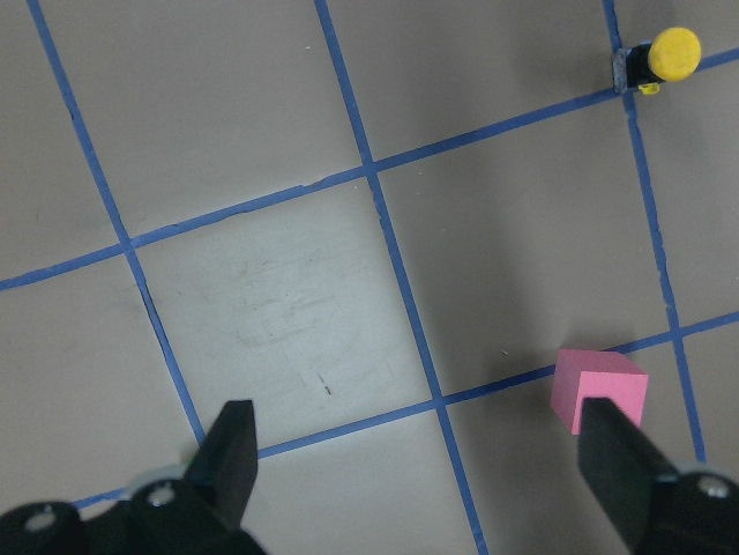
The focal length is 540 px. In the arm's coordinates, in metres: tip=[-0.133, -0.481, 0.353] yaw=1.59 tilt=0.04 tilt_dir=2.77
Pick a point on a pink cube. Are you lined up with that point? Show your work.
Pink cube: at (586, 372)
Where the gripper would land: (394, 253)
Offset right in the image ≈ 0.162 m
Offset up in the image ≈ -0.098 m
Image right, in the arm's axes = (cos(yaw), sin(yaw)) = (cos(1.59), sin(1.59)) = (-0.019, 1.000)
Image up, in the arm's axes = (-sin(yaw), cos(yaw)) = (-1.000, -0.019)
Move = offset right · image right + offset up · image up = 0.162 · (-0.019, 1.000) + (-0.098) · (-1.000, -0.019) = (0.095, 0.164) m
Goal = tip + move = (-0.133, -0.481) + (0.095, 0.164) = (-0.038, -0.317) m
Length of the move = √(0.095² + 0.164²) = 0.190 m
Lined up (within 0.02 m)? 0.190 ≥ 0.02, so no
